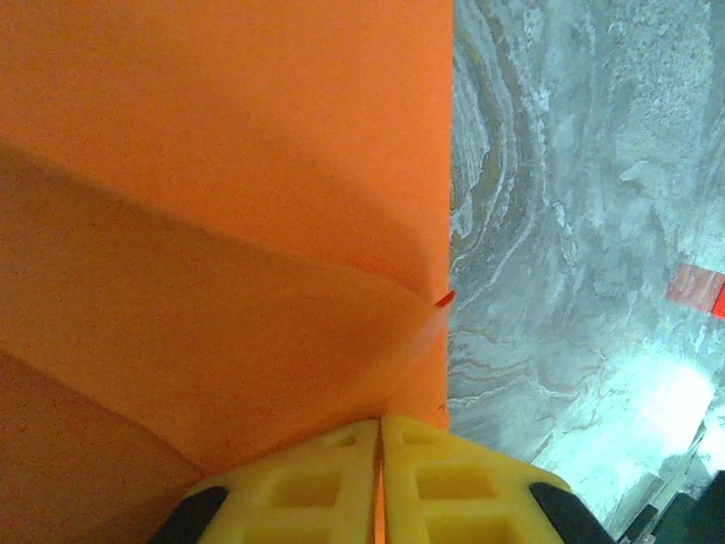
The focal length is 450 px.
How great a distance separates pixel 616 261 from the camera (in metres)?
0.154

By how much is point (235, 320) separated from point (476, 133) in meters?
0.055

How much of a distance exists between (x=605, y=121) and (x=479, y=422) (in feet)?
0.286

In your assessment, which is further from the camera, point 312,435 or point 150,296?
point 312,435

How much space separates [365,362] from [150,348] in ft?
0.117

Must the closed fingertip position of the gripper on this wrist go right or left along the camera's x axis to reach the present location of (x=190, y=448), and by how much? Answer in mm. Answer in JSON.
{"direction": "left", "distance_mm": 27}

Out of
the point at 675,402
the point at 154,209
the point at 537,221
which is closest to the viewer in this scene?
the point at 154,209

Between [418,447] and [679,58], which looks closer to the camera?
[418,447]

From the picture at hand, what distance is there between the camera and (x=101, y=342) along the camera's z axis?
0.052 metres

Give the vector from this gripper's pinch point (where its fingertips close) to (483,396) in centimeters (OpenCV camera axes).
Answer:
(3.0, -0.2, 2.7)

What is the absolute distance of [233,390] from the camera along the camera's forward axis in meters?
0.064

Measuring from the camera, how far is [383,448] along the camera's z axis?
0.075 m

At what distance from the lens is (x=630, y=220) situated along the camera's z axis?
150 millimetres

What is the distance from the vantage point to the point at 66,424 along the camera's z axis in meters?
0.052

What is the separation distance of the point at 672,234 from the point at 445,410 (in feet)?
0.476

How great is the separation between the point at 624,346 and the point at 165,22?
21.1 cm

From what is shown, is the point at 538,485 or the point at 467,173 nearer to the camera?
the point at 538,485

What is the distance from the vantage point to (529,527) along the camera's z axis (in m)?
0.053

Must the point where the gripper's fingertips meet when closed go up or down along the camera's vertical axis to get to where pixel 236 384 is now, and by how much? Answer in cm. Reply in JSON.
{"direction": "up", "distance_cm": 1.9}

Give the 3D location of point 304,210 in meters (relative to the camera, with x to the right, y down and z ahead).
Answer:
(-0.009, -0.009, 0.063)

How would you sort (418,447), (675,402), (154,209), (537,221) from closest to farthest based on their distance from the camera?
(154,209) → (418,447) → (537,221) → (675,402)

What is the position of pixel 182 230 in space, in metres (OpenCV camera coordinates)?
(-0.022, -0.005, 0.053)

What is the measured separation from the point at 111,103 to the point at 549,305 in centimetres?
11.9

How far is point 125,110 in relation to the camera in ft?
0.149

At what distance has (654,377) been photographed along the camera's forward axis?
0.859ft

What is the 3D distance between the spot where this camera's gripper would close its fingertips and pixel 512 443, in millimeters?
75

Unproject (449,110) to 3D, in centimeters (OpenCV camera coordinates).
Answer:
(1.4, -2.7, 7.5)
